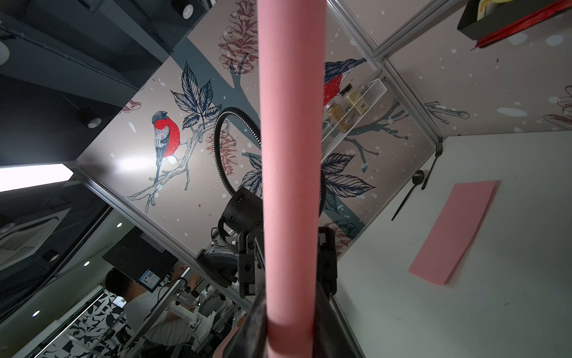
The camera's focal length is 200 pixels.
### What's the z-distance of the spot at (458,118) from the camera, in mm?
Approximately 730 mm.

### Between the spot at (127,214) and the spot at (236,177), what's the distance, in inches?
The distance is about 15.6 in.

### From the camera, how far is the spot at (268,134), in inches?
Approximately 2.4 in.

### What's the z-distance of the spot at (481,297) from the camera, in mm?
Close to 394 mm.

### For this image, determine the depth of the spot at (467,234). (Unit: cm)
Maybe 49.0 cm.

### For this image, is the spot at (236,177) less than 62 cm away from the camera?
No.

